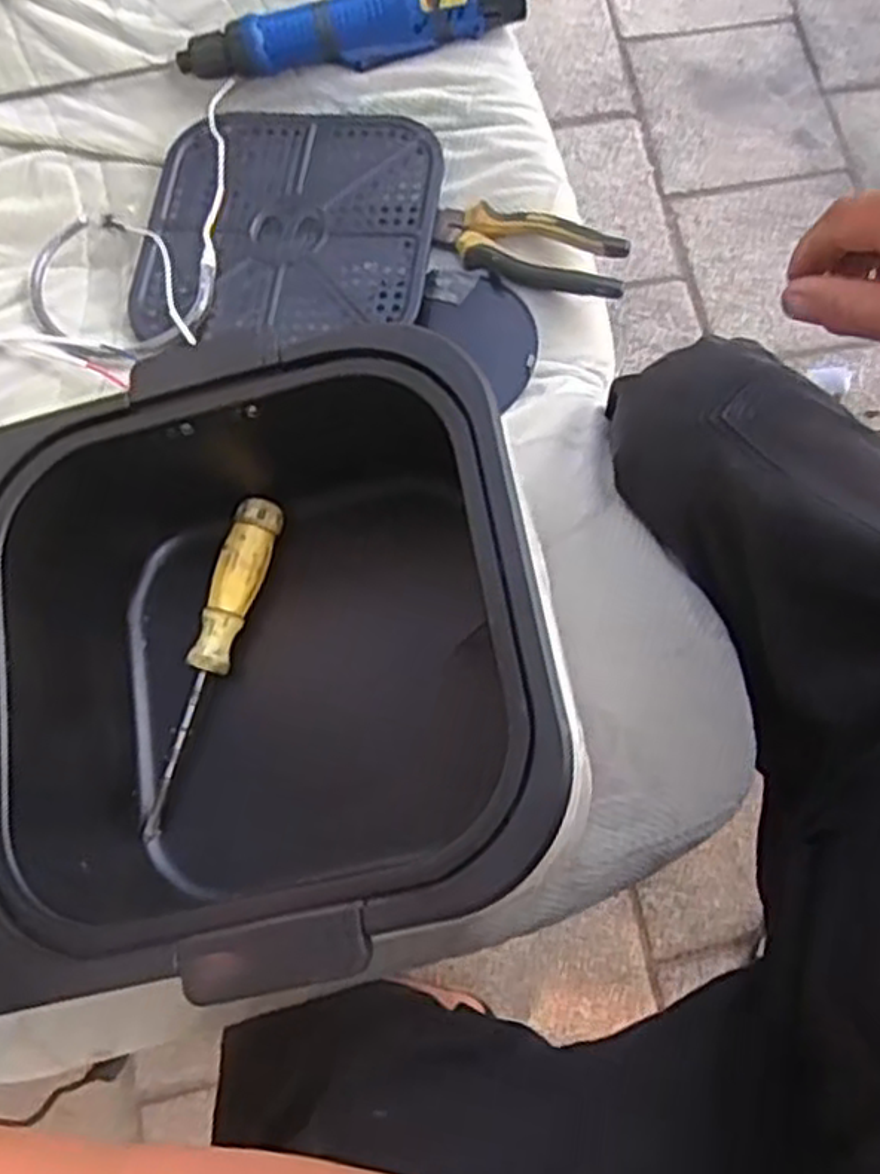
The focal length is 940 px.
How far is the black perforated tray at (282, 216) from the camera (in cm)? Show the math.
Edges: (149, 223), (437, 223)
True span ≈ 21.4 cm
Apparent span = 437 - 149 = 288 px
Distance = focal length × true span / apparent span = 940 × 21.4 / 288 = 69.8 cm
